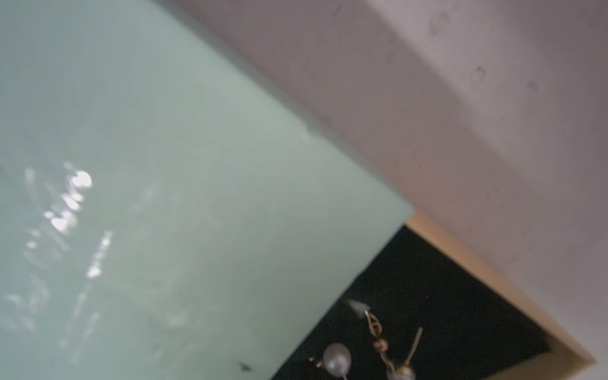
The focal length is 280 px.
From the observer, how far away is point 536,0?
71 mm

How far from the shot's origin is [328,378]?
3.16 inches

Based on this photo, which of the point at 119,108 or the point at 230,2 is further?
the point at 230,2

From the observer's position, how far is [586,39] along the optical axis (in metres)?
0.073

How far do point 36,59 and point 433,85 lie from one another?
82mm

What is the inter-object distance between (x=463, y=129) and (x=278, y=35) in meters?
0.054

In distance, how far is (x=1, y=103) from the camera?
0.044 meters

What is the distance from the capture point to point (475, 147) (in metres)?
0.080

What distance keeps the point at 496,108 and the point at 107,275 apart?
0.100 meters

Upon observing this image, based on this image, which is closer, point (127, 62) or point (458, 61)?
point (127, 62)

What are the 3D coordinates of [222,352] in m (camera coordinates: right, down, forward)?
(-0.018, 0.034, 0.057)

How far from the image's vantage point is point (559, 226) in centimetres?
8.7

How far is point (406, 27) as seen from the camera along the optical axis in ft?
0.234

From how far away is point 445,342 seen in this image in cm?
9.3

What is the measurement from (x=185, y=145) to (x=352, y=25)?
0.049 m

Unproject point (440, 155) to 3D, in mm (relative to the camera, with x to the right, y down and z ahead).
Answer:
(38, -8, 80)

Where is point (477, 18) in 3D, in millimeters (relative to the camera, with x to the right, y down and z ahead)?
(41, -38, 71)

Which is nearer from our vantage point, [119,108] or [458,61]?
[119,108]

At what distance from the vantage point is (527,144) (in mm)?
80

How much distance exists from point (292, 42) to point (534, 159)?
0.238 ft

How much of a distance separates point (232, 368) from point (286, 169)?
44 mm
